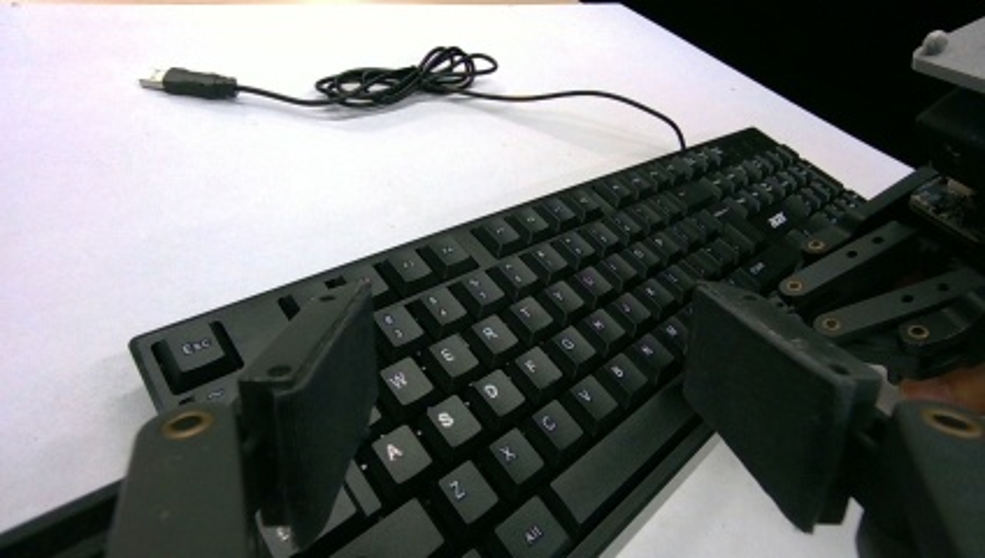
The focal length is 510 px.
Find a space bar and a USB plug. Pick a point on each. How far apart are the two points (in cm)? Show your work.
Space bar: at (586, 487), depth ≈ 15.1 cm
USB plug: at (180, 82), depth ≈ 26.2 cm
Difference in the image plane ≈ 25.4 cm
Depth difference = 26.2 - 15.1 = 11.1 cm
Distance = sqrt(difference in the image plane^2 + depth difference^2) = sqrt(25.4^2 + 11.1^2) = 27.7 cm
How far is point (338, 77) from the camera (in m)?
0.302
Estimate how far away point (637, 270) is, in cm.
23.1
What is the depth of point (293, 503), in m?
0.070
